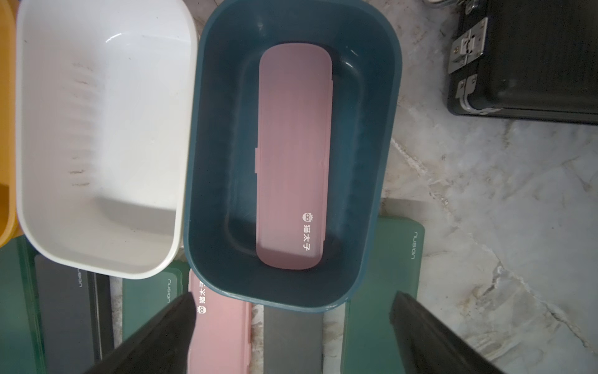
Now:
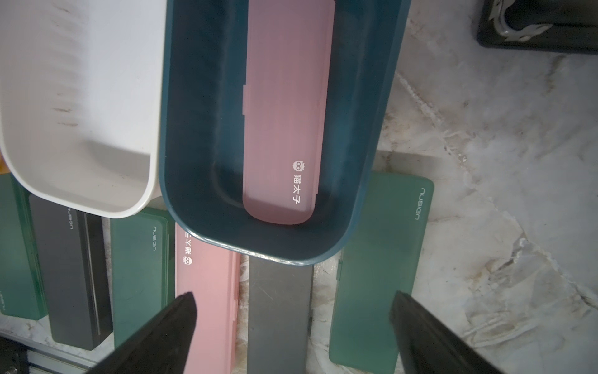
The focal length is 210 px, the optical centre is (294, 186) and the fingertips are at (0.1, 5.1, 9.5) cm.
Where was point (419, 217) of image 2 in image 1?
[415, 256]
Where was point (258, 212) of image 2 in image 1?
[271, 259]
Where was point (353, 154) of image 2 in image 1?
[355, 203]
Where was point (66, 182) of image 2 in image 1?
[81, 243]
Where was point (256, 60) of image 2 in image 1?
[267, 128]
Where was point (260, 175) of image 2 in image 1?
[272, 226]
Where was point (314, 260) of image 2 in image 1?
[328, 306]
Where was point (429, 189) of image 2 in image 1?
[421, 232]
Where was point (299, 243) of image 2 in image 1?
[311, 289]
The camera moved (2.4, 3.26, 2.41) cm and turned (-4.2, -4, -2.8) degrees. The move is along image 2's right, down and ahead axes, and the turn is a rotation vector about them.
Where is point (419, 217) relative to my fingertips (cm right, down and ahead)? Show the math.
In image 1: (415, 256)
Lens distortion: small, but non-square pixels can throw off triangulation
Estimated depth ≈ 19.0 cm
Right of the camera ≈ 11.4 cm
Down from the camera ≈ 2.6 cm
From the fingertips = (right, down, depth) − fingertips = (11.4, 2.6, 19.0) − (0.1, 5.1, 9.5) = (11.3, -2.5, 9.5) cm
Between the fingers? no
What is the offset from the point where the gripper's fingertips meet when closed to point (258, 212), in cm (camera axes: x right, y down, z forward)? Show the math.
In image 1: (271, 259)
Lens distortion: small, but non-square pixels can throw off triangulation
Estimated depth ≈ 20.8 cm
Right of the camera ≈ -3.5 cm
Down from the camera ≈ 2.4 cm
From the fingertips = (right, down, depth) − fingertips = (-3.5, 2.4, 20.8) − (0.1, 5.1, 9.5) = (-3.6, -2.7, 11.3) cm
Between the fingers? no
